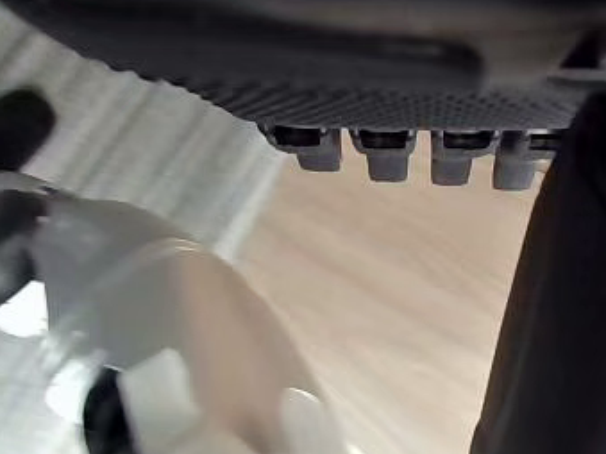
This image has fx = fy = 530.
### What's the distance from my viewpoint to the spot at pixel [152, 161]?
Around 79.2 cm.

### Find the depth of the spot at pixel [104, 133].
Around 73.1 cm.

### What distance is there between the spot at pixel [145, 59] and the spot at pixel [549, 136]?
Around 6.7 cm.

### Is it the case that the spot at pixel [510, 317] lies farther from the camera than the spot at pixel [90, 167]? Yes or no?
No.

